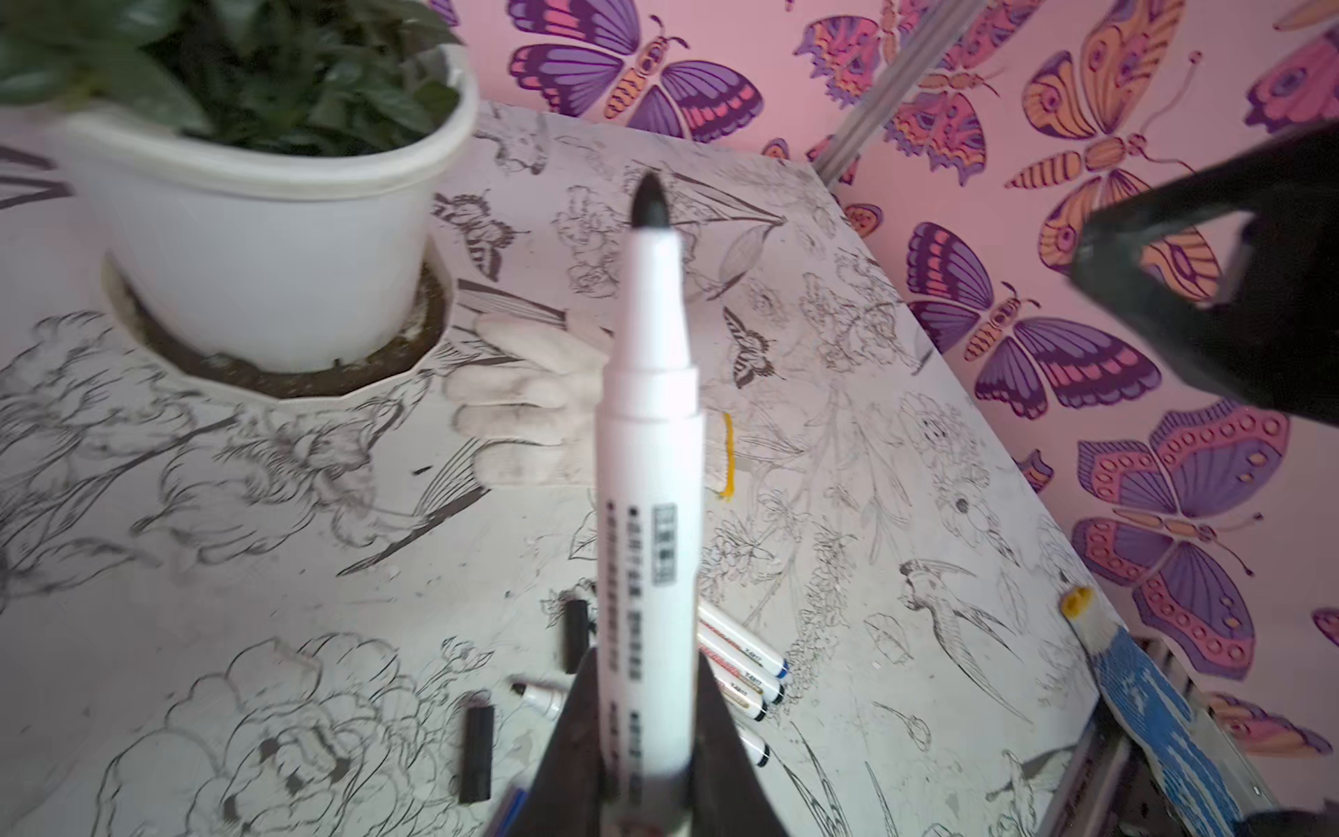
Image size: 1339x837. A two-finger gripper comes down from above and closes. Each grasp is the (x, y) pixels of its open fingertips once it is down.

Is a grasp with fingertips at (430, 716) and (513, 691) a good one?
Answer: No

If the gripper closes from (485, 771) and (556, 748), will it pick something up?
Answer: No

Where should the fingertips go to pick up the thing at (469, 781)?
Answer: [[437, 753], [513, 749]]

